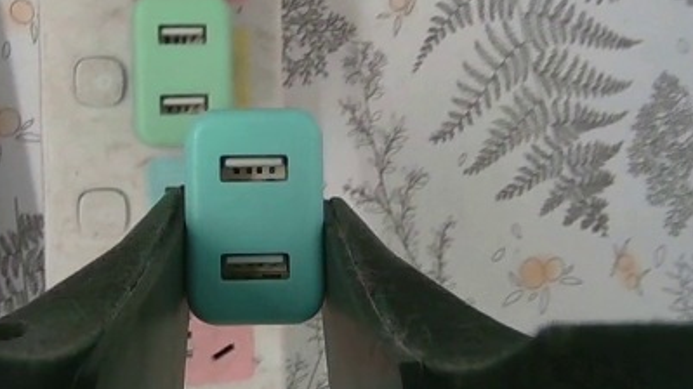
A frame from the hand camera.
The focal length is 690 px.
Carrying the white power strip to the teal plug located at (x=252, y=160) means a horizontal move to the right in the frame.
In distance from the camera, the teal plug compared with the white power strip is closer.
